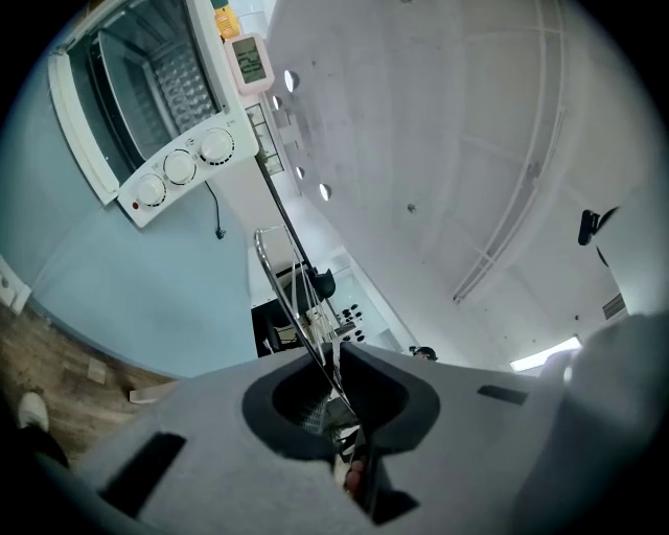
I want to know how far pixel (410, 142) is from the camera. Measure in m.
Somewhere near 2.391m.
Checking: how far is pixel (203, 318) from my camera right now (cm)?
28.7cm.
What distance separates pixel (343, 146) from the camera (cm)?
The camera is 405.2cm from pixel (343, 146).
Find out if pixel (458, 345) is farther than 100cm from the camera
yes
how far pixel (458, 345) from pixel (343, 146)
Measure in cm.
My estimate is 579.9cm.
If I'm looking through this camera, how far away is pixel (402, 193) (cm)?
Looks like 329.9cm.
